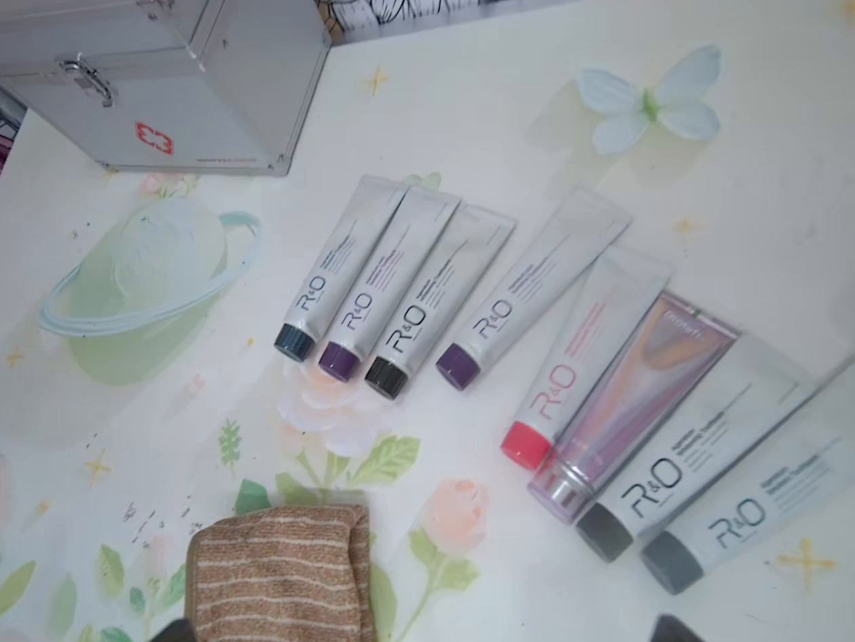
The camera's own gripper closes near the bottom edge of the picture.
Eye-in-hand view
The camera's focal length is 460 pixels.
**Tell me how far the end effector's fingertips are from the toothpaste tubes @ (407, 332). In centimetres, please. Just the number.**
25.8

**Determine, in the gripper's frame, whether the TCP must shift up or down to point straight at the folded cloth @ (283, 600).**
down

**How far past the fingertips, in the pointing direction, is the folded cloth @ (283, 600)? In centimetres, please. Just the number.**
13.9

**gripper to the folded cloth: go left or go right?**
left

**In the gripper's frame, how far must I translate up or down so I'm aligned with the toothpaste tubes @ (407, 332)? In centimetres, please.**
down 4.2

